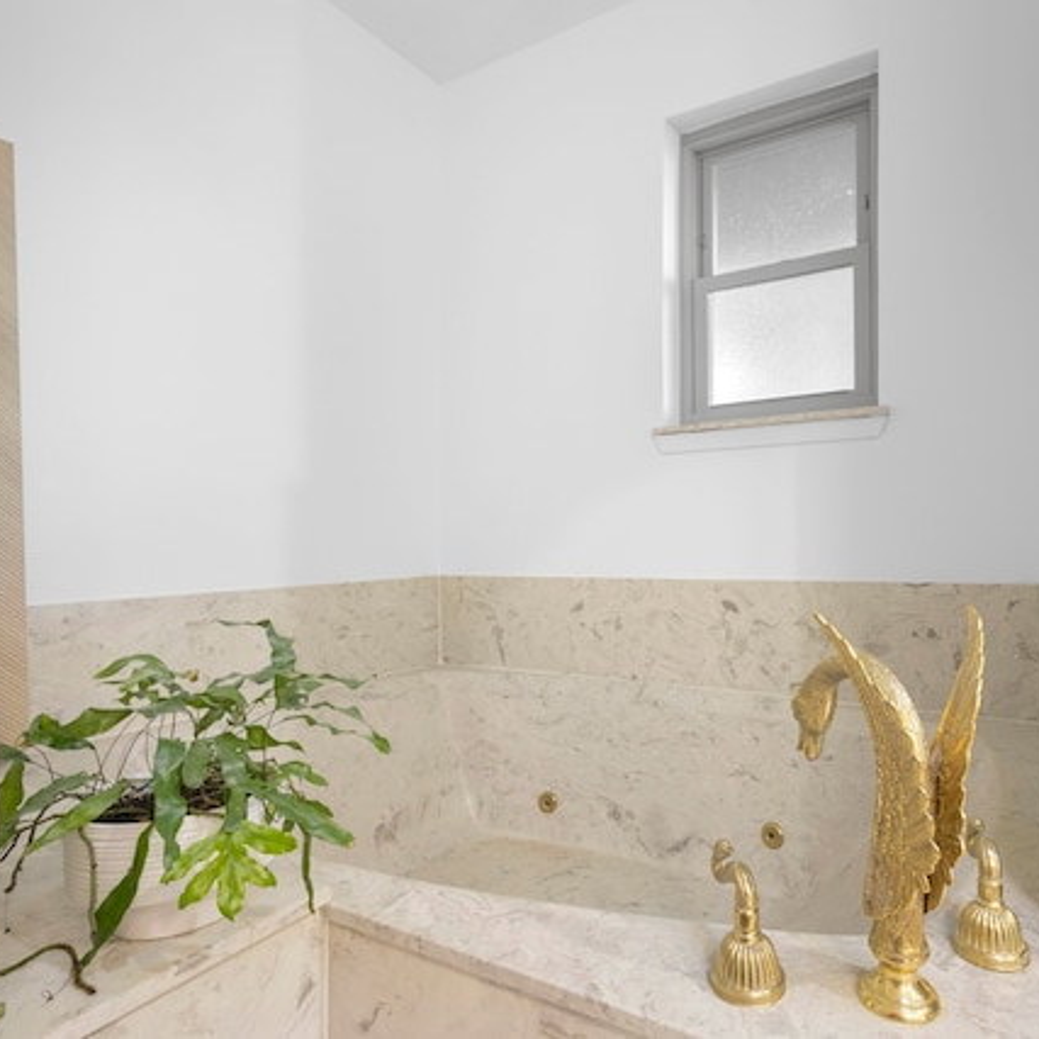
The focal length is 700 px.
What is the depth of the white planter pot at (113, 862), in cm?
74.6
